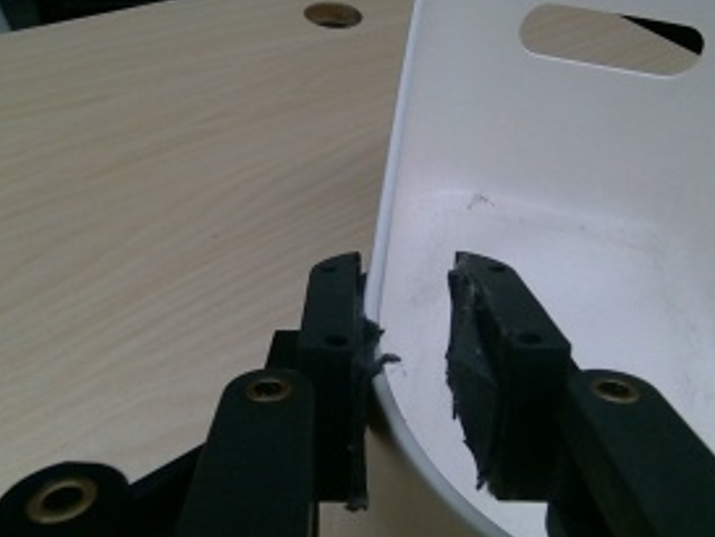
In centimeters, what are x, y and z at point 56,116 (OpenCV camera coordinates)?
(-19.1, -9.7, 36.2)

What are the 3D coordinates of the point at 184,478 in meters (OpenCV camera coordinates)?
(-0.021, 0.025, 0.068)

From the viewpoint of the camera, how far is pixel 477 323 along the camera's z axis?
0.308ft

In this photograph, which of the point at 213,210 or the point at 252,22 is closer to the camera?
the point at 213,210

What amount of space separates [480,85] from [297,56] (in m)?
0.202

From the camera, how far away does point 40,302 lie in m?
0.263

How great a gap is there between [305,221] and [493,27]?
136 mm

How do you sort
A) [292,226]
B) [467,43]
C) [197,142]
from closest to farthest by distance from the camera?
[467,43]
[292,226]
[197,142]

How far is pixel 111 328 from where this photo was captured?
257 mm

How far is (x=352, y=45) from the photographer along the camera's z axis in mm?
455

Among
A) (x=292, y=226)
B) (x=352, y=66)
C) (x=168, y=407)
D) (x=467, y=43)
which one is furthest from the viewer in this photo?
(x=352, y=66)

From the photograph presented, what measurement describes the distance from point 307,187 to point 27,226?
150mm

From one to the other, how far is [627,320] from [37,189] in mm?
317

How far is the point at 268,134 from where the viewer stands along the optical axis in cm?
36.6

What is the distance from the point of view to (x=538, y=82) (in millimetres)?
282

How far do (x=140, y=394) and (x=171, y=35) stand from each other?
12.57 inches

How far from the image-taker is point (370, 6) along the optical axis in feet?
1.665

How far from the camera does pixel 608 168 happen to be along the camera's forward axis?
0.983 feet

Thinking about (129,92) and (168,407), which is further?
(129,92)

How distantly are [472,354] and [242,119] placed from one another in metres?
0.318

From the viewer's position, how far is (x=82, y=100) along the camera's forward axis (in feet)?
1.233

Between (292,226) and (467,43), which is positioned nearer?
(467,43)

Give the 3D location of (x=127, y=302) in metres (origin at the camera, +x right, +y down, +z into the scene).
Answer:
(-0.108, 0.016, 0.267)
